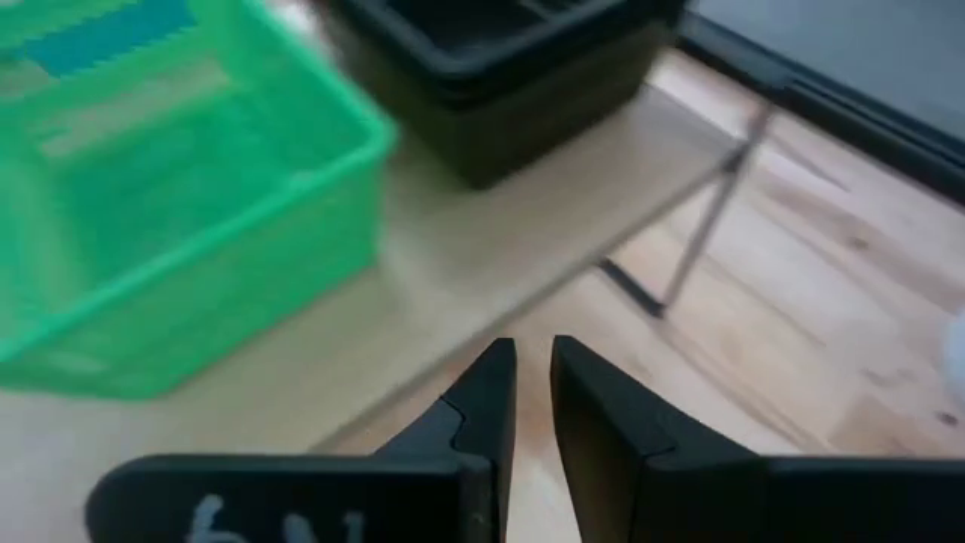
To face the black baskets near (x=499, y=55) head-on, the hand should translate 1 cm to the left and 6 cm up.
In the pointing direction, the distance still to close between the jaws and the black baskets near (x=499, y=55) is 6 cm.
